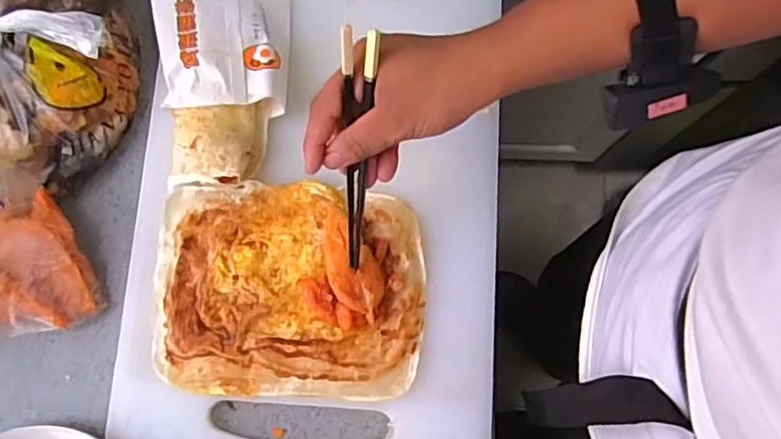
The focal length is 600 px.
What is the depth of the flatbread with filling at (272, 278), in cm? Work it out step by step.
Edges: (156, 290), (425, 290)
Physical span ≈ 25.5 cm
Span in the image = 425 - 156 = 269 px
Depth = focal length * physical span / span in the image = 600 * 25.5 / 269 = 56.9 cm
